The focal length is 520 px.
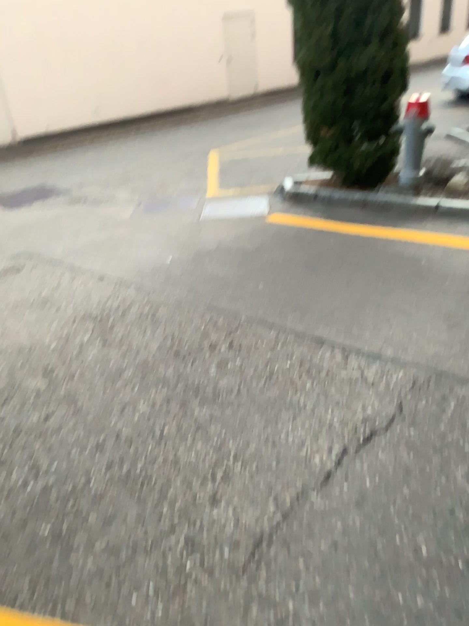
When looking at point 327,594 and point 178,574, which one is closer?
point 327,594

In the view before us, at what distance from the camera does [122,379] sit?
281 centimetres

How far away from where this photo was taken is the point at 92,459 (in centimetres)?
226

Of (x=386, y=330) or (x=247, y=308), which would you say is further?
(x=247, y=308)

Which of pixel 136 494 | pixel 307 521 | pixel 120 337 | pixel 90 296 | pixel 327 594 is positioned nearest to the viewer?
pixel 327 594

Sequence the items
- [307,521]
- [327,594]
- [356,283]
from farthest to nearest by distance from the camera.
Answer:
1. [356,283]
2. [307,521]
3. [327,594]

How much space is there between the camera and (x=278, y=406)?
2.44 m

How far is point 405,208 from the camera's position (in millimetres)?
4844

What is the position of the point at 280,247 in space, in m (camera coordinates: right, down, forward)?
(0.41, -0.51, 4.42)

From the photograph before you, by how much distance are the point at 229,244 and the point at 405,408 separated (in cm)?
266

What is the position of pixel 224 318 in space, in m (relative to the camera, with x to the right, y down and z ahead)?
(-0.06, 0.08, 3.33)

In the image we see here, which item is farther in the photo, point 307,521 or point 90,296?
point 90,296

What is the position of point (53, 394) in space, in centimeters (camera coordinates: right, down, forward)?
(-96, 47, 277)

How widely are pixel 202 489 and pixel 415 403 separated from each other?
1.01 meters

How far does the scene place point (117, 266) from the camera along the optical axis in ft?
14.6

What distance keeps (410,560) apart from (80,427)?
1.55 meters

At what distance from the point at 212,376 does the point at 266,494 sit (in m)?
0.86

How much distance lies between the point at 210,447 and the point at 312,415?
487mm

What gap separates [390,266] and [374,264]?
136 mm

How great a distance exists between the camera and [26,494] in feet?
6.99

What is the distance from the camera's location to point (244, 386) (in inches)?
103

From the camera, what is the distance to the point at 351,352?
278 cm

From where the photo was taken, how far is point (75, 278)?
4.32m
